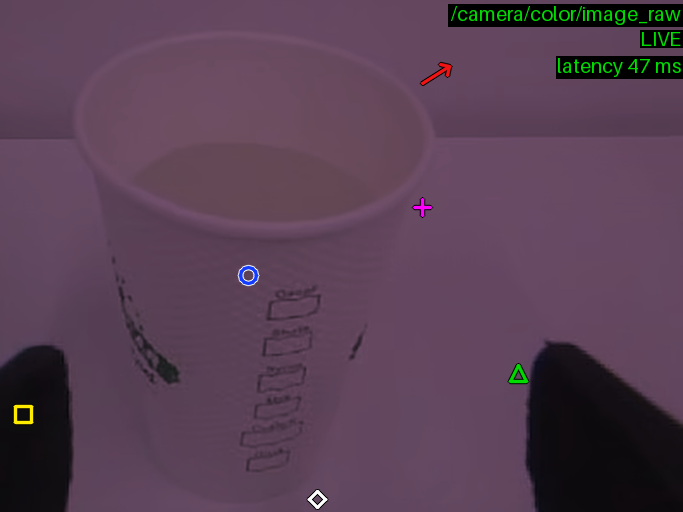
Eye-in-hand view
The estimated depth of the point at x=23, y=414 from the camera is 101 millimetres.
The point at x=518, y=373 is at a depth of 302 millimetres.
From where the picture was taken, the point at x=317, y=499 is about 253 millimetres away.
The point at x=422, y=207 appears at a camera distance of 373 millimetres.
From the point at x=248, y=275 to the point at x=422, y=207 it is 212 millimetres.
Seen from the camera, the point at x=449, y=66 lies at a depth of 424 millimetres.
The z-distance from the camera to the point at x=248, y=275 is 170 millimetres.
